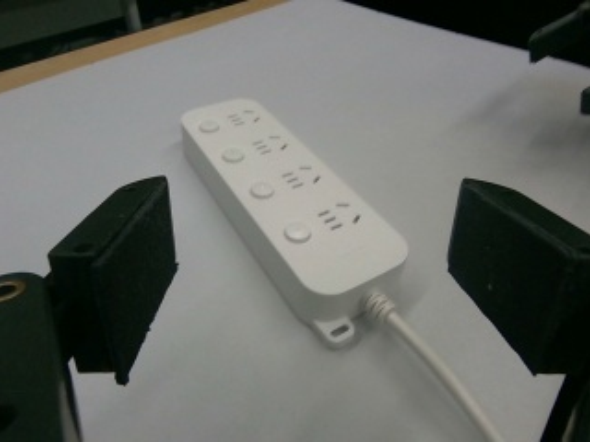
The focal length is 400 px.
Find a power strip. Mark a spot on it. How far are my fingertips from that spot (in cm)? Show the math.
Where the fingertips would meet: pixel (301, 203), depth ≈ 10.8 cm
Power strip: pixel (329, 251), depth ≈ 21.7 cm
Forward = object depth − fingertip depth = 21.7 − 10.8 = 10.9 cm
Right of the fingertips ≈ 2.0 cm
Down from the fingertips ≈ 2.1 cm
Straight-line distance = √(forward² + right² + down²) = √(10.9² + 2.0² + 2.1²) = 11.3 cm
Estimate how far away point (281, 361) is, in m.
0.203
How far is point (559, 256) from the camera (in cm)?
7.3
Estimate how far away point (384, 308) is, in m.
0.202
